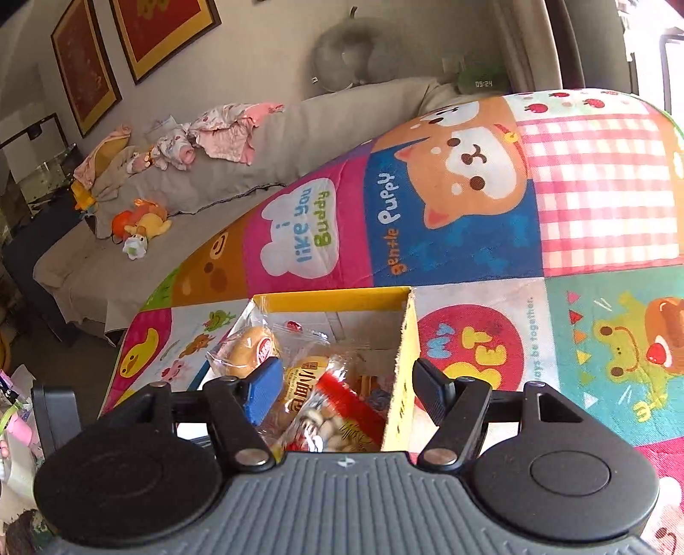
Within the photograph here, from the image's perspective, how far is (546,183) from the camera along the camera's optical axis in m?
0.282

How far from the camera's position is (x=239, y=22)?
36.78 inches

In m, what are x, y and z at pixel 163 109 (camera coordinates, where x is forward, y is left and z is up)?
(1.298, 0.978, 0.950)

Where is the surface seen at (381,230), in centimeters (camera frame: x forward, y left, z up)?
(36.9, -4.0, 6.7)

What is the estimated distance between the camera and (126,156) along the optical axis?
1.463 meters

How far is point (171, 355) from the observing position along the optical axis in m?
0.445

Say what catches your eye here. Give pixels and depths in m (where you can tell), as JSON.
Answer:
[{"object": "patchwork play mat", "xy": [599, 213], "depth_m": 0.262}, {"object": "box wall", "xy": [406, 363]}, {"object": "bun", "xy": [252, 346], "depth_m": 0.256}, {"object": "snack bag", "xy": [337, 410], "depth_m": 0.212}, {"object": "orange plush toy", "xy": [139, 224], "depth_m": 1.179}, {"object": "grey sofa", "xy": [299, 141], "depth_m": 0.990}]

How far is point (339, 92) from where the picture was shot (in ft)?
3.037

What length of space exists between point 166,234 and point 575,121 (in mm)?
1402

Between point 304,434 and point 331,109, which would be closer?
point 304,434

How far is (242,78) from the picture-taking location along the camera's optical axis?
1094 mm

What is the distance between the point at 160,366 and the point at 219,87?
1.282 meters

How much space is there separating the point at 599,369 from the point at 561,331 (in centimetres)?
5.7

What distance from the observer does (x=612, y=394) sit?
0.627 feet

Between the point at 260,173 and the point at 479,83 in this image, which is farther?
the point at 260,173

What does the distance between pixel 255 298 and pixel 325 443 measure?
166 mm

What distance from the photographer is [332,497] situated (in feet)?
0.152

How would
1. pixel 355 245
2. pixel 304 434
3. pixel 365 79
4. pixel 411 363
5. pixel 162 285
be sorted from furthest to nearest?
pixel 365 79 → pixel 162 285 → pixel 355 245 → pixel 411 363 → pixel 304 434
